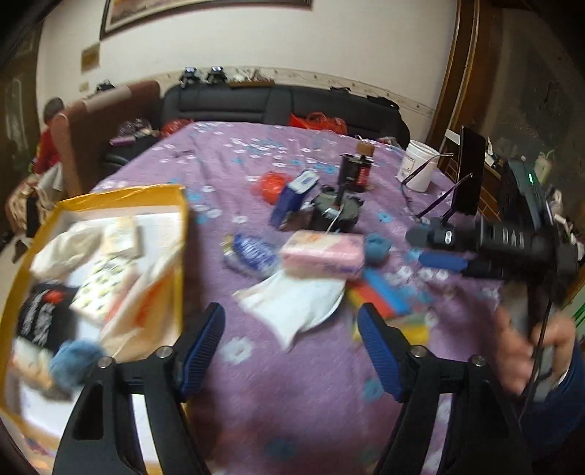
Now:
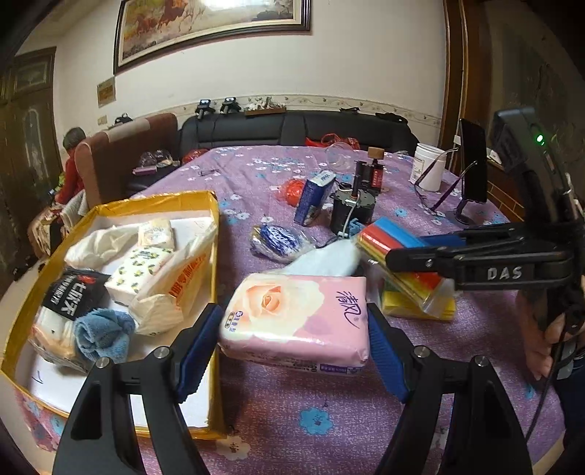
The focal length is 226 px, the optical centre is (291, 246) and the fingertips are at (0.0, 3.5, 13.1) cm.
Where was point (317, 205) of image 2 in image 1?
[296, 209]
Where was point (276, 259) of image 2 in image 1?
[247, 274]
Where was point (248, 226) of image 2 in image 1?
[219, 227]
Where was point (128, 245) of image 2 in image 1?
[94, 246]
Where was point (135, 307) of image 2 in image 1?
[100, 340]
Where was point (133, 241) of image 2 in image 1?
[99, 242]
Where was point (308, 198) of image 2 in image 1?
[286, 202]
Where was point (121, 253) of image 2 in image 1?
[88, 256]
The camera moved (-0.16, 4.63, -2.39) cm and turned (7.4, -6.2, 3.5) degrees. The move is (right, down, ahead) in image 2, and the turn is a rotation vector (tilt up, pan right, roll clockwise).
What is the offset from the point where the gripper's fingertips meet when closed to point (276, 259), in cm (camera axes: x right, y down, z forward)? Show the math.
Same point in image 1: (247, 274)
Lens distortion: small
With the camera's turn undone = (247, 274) rotated by (-7.4, 6.2, -3.5) degrees = (274, 306)
Shift in y = 306 - 259 = 47 px
Pixels from centre = 306 - 246 = 60 px
Depth = (focal length * move down - pixels from centre * move ahead) / shift = (226 * 4.63 - 60 * (-2.39)) / 47 = (1046.38 - (-143.4)) / 47 = 1189.78 / 47 = 25.3 cm
Right of the camera = (x - centre x) * depth / focal length = (276 - 291) * 25.3 / 226 = -1.7 cm
Down from the camera = (y - centre y) * depth / focal length = (259 - 246) * 25.3 / 226 = 1.5 cm
From the fingertips = (right, down, depth) - fingertips = (-1.7, 1.5, 25.3) - (0.0, 3.5, 13.1) = (-1.7, -2.0, 12.2) cm
Is that point where the fingertips would close? no
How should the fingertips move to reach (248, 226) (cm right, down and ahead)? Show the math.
Same point in image 1: (219, 227)
Lens distortion: small
With the camera's turn undone = (219, 227) rotated by (-7.4, 6.2, -3.5) degrees = (245, 260)
Shift in y = 260 - 226 = 34 px
Pixels from centre = 260 - 246 = 14 px
Depth = (focal length * move down - pixels from centre * move ahead) / shift = (226 * 4.63 - 14 * (-2.39)) / 34 = (1046.38 - (-33.46)) / 34 = 1079.84 / 34 = 31.8 cm
Right of the camera = (x - centre x) * depth / focal length = (248 - 291) * 31.8 / 226 = -6.1 cm
Down from the camera = (y - centre y) * depth / focal length = (226 - 246) * 31.8 / 226 = -2.8 cm
From the fingertips = (right, down, depth) - fingertips = (-6.1, -2.8, 31.8) - (0.0, 3.5, 13.1) = (-6.1, -6.3, 18.7) cm
Is that point where the fingertips would close? no
